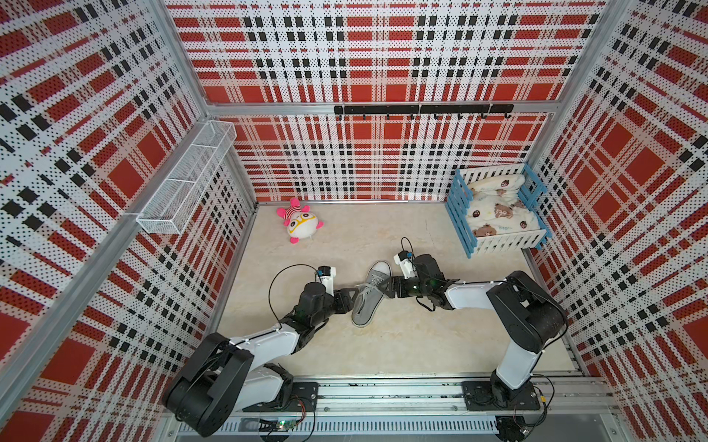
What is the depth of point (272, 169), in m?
1.17
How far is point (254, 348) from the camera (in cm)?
49.2
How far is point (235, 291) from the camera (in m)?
0.97
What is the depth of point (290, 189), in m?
1.24
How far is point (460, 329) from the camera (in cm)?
88.0
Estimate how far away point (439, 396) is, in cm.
76.5
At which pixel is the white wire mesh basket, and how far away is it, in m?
(164, 214), 0.691 m
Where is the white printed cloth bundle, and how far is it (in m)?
(495, 207), 1.063 m
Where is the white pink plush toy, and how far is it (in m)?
(300, 222), 1.061 m
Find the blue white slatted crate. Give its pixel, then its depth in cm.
(486, 245), 102.1 cm
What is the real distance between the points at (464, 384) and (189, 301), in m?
0.86
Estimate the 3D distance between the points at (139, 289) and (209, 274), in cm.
28.8
